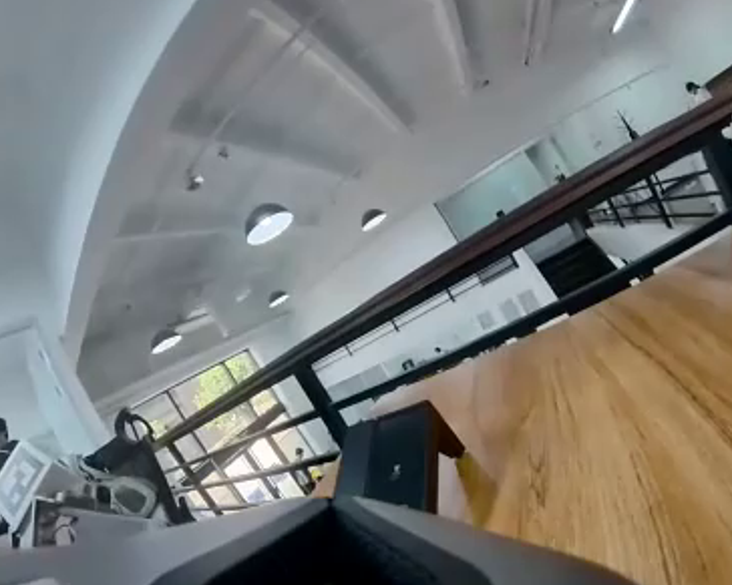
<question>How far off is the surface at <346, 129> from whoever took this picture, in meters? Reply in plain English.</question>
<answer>The z-distance from the camera to the surface at <346, 129> is 4.61m.</answer>
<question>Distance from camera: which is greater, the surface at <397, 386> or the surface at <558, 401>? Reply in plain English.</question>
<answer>From the camera's viewpoint, the farther of the surface at <397, 386> and the surface at <558, 401> is the surface at <397, 386>.</answer>
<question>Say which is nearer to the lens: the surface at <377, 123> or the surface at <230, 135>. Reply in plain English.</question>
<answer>Checking the surface at <377, 123> against the surface at <230, 135>, the one with less depth is the surface at <230, 135>.</answer>
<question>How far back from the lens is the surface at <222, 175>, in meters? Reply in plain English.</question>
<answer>The surface at <222, 175> is at a depth of 3.63m.</answer>
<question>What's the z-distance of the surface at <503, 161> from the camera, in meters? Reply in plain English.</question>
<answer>The z-distance from the camera to the surface at <503, 161> is 5.81m.</answer>
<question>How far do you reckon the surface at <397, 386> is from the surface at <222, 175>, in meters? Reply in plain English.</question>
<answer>Taking depth into account, the surface at <397, 386> and the surface at <222, 175> are 3.82m apart.</answer>
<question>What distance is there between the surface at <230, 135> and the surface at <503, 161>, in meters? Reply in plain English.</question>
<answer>Between the surface at <230, 135> and the surface at <503, 161>, the distance is 5.00m.</answer>
